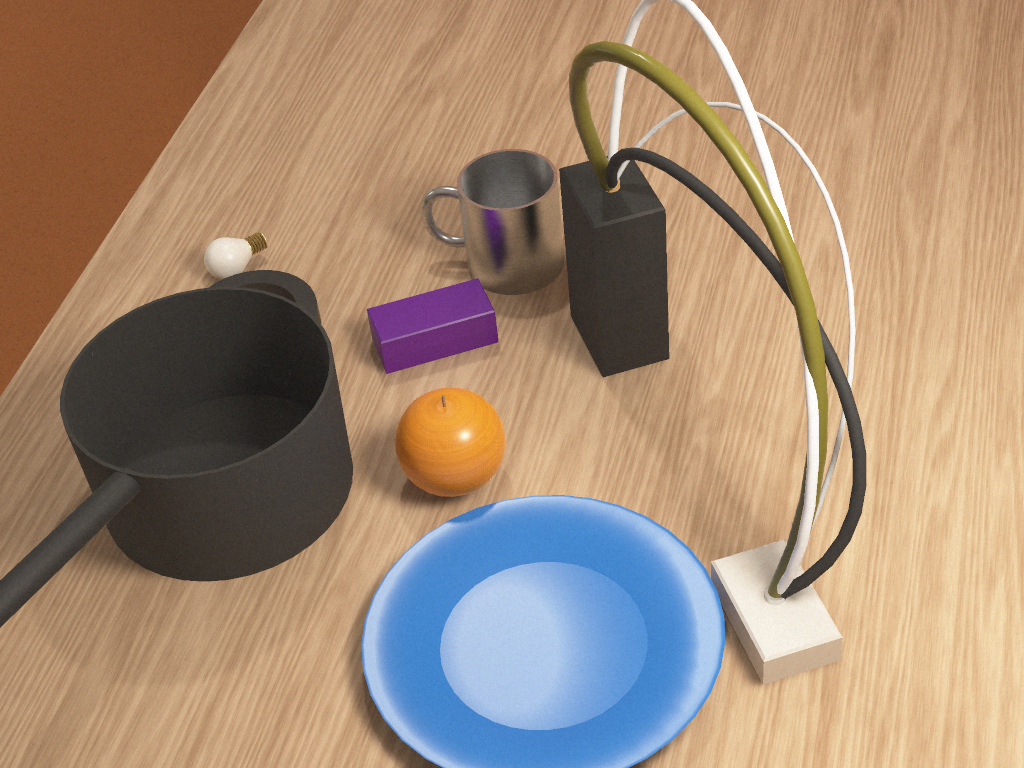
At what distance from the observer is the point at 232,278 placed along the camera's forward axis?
143.8 cm

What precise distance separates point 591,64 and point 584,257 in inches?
8.22

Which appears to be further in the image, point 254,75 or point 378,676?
point 254,75

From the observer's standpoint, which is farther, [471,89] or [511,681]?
[471,89]

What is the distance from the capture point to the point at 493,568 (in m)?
1.21

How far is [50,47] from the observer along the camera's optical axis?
10.598 feet

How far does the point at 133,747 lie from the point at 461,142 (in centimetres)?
69.6

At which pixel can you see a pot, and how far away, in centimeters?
(196, 417), 134.7 centimeters

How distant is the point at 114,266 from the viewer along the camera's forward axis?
150.2 cm

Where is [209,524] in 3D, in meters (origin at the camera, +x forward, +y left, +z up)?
(1.181, 0.213, -0.099)

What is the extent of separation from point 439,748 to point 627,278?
395mm

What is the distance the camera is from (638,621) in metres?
1.16

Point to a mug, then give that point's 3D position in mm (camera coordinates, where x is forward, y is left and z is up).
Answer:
(506, 235), at (1383, 5, 123)

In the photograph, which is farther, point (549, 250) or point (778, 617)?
point (549, 250)

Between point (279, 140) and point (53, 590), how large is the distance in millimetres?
560

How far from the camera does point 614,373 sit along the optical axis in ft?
4.41

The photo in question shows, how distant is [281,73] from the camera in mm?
1705

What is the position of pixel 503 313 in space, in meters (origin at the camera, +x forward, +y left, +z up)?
(1.412, 0.007, 0.059)

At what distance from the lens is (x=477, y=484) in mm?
1238
